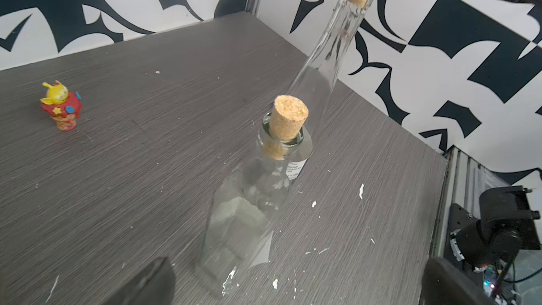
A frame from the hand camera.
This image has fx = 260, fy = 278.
### hand lined up w/ the short square bottle at (x=244, y=216) to within 50 mm?
A: Yes
B: No
B: No

### In the direction the fingers point, how far is the short square bottle at (x=244, y=216) ahead of the jaws?
A: 88 mm
B: 52 mm
A: 88 mm

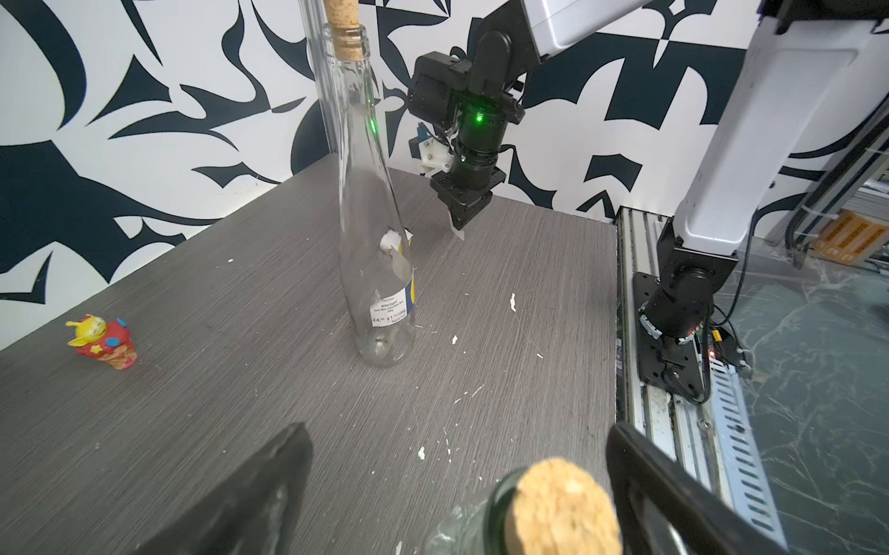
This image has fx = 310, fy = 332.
### In the direction the fingers point, how far is the torn label remnant at (x=392, y=310) ahead of the jaws?
A: 904 mm
B: 552 mm
C: 337 mm
D: 206 mm
D: 206 mm

